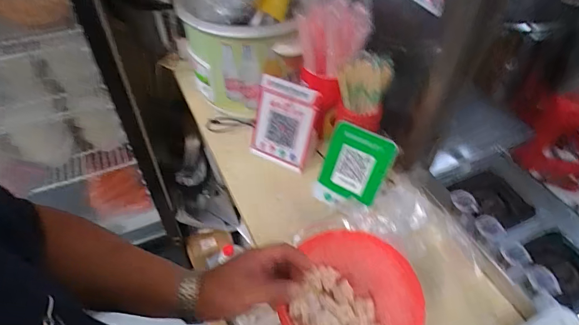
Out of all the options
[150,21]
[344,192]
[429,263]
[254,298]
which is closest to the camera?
[254,298]

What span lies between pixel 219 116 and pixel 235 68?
13.2 cm

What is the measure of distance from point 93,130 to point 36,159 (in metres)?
0.186

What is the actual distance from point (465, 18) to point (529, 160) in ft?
6.066

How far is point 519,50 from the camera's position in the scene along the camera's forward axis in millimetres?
1718

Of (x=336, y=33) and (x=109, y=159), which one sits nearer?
(x=336, y=33)

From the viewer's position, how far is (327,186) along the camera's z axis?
690 mm

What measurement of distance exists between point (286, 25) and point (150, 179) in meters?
0.790

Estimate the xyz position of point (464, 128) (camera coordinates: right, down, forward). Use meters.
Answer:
(0.856, -0.165, 1.802)

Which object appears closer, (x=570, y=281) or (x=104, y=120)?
(x=570, y=281)

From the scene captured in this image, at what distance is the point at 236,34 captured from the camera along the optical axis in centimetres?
67.0

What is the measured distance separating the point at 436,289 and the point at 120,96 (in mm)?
872

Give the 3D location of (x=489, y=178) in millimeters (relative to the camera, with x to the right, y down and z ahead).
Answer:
(544, 43, 1000)

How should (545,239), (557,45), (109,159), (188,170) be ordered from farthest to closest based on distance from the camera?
1. (557,45)
2. (188,170)
3. (109,159)
4. (545,239)

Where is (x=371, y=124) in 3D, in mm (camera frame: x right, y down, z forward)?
(163, -75, 730)

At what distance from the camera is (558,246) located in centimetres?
84.4

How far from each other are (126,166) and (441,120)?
0.939m

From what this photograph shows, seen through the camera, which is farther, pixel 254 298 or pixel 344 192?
pixel 344 192

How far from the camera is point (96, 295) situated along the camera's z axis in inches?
15.60

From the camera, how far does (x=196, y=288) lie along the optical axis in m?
0.402

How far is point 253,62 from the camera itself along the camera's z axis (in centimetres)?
75.4

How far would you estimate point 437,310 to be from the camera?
57.4cm

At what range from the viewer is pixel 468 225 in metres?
0.644
